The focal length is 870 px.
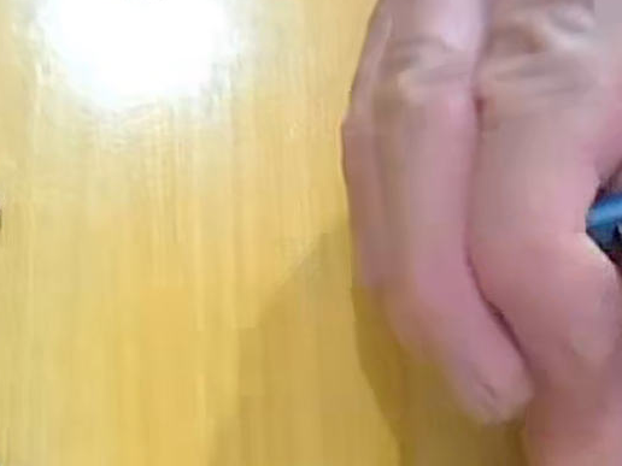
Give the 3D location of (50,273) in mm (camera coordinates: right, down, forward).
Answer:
(-61, 9, 197)

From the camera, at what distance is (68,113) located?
0.209m

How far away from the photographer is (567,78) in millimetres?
116

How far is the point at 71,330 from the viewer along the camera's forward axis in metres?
0.193

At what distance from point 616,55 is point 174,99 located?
0.391 feet

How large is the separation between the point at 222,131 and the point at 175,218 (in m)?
0.024

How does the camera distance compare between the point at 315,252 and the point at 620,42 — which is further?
the point at 315,252

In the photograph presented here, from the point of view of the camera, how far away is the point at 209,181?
207 mm

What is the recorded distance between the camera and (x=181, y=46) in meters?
0.214

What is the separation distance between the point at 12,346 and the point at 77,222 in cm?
3.3

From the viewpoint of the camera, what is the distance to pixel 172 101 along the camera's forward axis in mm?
211

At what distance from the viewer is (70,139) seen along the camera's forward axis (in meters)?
0.207

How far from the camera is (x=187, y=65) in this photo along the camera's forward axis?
0.700 feet

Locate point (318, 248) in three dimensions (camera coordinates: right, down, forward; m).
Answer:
(0.002, 0.004, 0.205)

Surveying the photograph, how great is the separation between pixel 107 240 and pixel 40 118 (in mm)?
35

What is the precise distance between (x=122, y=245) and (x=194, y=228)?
0.017m

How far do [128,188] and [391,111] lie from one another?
0.091m

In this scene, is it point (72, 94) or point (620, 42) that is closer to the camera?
point (620, 42)

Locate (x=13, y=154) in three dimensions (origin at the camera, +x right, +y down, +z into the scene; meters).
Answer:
(-0.072, -0.019, 0.205)

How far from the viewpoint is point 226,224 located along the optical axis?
0.672ft
